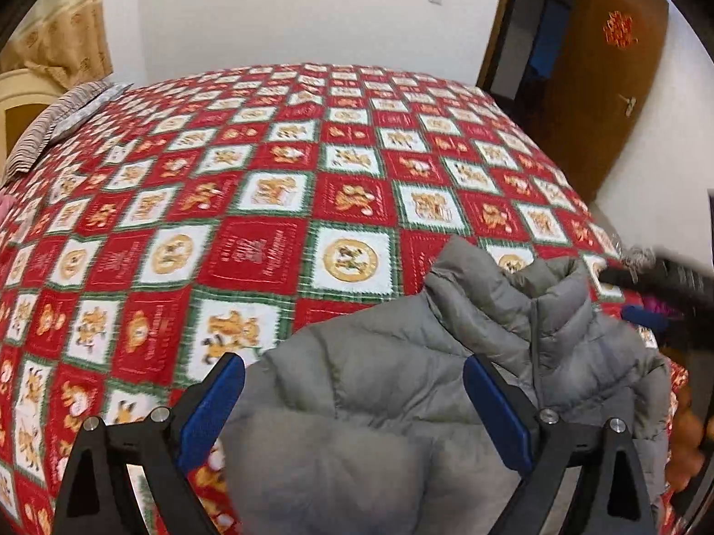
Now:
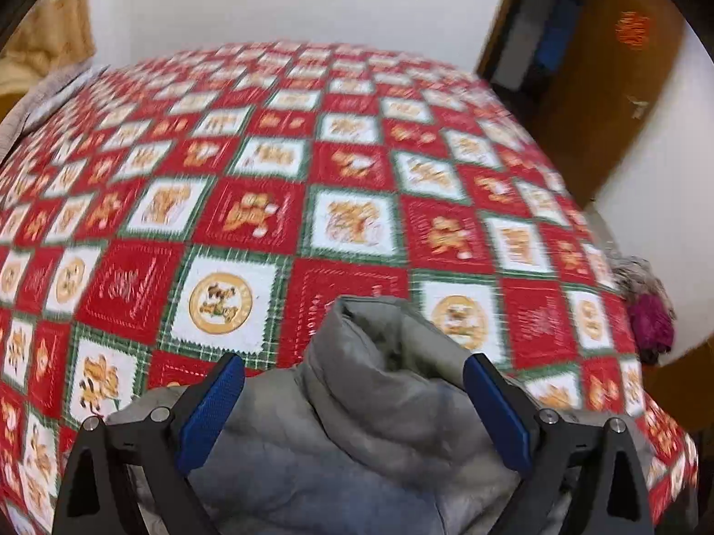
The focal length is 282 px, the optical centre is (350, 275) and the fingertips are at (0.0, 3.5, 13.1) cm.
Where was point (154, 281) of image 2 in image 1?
[286, 246]
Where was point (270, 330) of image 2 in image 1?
[395, 277]
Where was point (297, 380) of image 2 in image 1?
[430, 302]
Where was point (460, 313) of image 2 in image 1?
[514, 266]
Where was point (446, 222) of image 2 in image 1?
[491, 207]
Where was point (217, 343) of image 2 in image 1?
[356, 288]
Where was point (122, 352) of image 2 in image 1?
[261, 304]
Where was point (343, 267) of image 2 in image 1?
[433, 235]
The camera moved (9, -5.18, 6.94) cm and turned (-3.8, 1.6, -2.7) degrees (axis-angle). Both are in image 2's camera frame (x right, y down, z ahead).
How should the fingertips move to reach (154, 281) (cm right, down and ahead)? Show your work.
Same point in image 1: (286, 246)
Lens distortion: too large to triangulate
Depth by eye ≈ 18.6 cm
Right of the camera ≈ -15.7 cm
Down from the camera ≈ 0.5 cm
Offset = (right, down, depth) - fingertips = (-15.7, 0.5, 18.6) - (0.0, 3.5, 13.1) = (-15.7, -3.0, 5.5) cm
If I closed now, would that point be between the fingertips? no
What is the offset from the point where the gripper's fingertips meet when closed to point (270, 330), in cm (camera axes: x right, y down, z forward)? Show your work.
Same point in image 1: (395, 277)
Lens distortion: small
Corrected for the turn = (395, 277) rotated by (3.8, -1.6, 2.7) degrees = (387, 260)
Shift in x = 387 - 270 = 117 px
Pixels from centre = 387 - 350 = 37 px
Depth = (focal length · move right - pixels from centre · move ahead) / shift = (282 · 9 - 37 · 6.94) / 117 = (2538 - 256.78) / 117 = 2281.22 / 117 = 19.5 cm
Right of the camera ≈ -5.8 cm
Down from the camera ≈ 3.9 cm
Offset = (right, down, depth) - fingertips = (-5.8, 3.9, 19.5) - (0.0, 3.5, 13.1) = (-5.8, 0.4, 6.4) cm
If I closed now, would that point be between the fingertips? no
